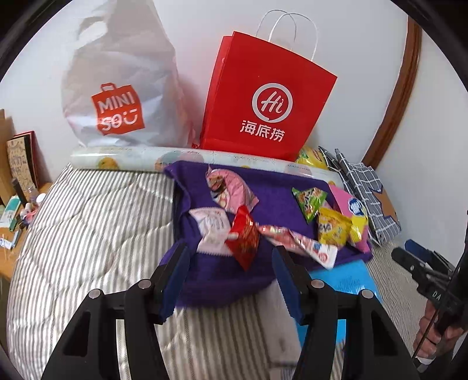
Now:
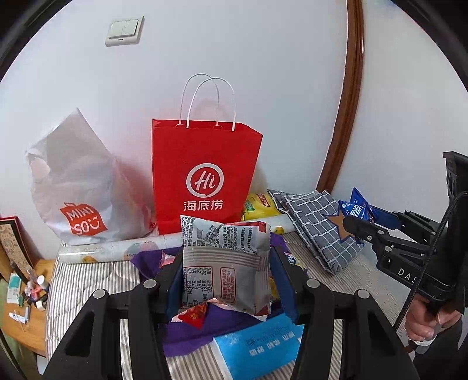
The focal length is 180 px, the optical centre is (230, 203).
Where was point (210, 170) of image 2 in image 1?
[281, 93]
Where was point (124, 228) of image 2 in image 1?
[165, 132]
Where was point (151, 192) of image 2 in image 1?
[200, 115]
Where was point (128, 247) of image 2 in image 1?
[164, 153]
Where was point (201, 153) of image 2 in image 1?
[276, 73]
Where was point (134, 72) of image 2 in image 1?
out of view
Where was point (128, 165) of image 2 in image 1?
[182, 79]
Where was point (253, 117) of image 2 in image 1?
hidden
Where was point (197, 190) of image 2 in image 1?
[262, 111]
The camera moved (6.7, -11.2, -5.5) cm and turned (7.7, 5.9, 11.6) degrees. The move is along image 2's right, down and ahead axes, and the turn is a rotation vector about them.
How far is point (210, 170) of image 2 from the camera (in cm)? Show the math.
In image 1: (281, 93)
Lens distortion: too large to triangulate
Depth by eye ≈ 37.6 cm
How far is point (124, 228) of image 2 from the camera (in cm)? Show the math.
In image 1: (165, 132)
Lens distortion: too large to triangulate
Depth by eye ≈ 33.6 cm
